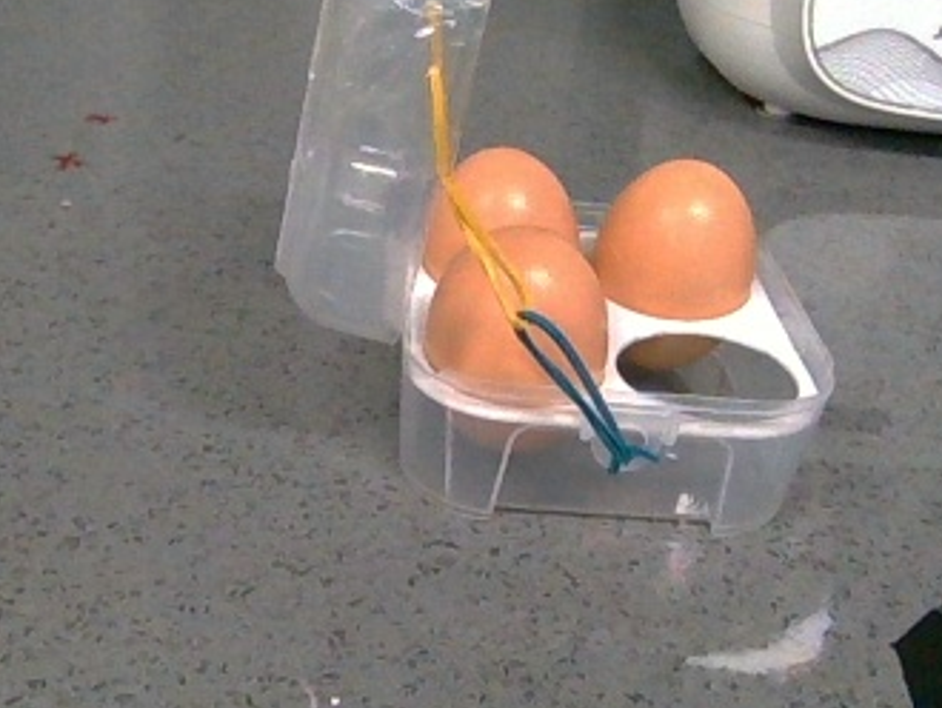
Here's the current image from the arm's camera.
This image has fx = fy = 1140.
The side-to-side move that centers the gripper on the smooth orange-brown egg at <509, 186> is three centimetres to the right.
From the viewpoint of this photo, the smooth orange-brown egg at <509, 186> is twenty-nine centimetres away.
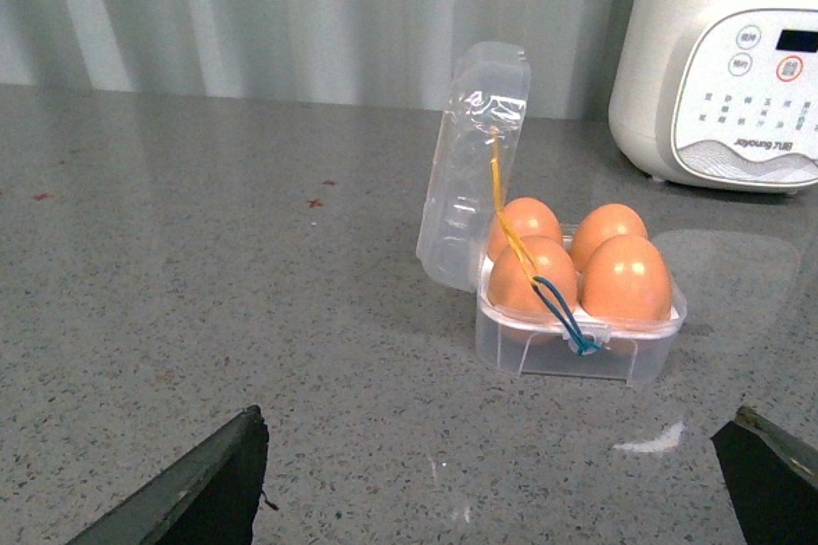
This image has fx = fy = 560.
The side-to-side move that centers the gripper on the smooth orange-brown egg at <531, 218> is four centimetres to the right.
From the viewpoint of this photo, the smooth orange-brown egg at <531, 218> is twenty-eight centimetres away.
